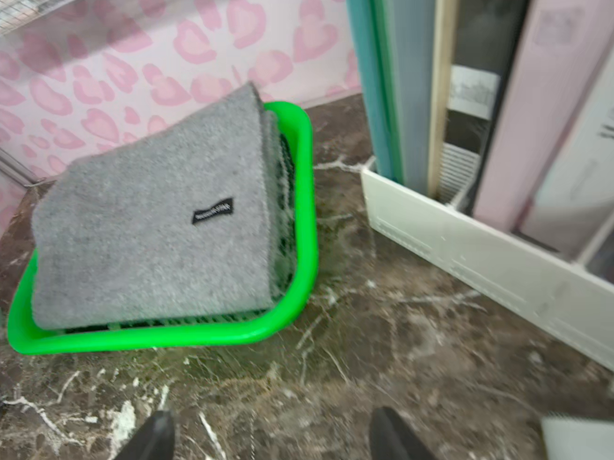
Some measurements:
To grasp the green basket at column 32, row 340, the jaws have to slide left.
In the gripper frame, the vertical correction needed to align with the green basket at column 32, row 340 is 148 millimeters down.
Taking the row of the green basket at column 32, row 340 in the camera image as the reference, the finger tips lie below it.
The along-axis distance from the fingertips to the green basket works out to 200 millimeters.
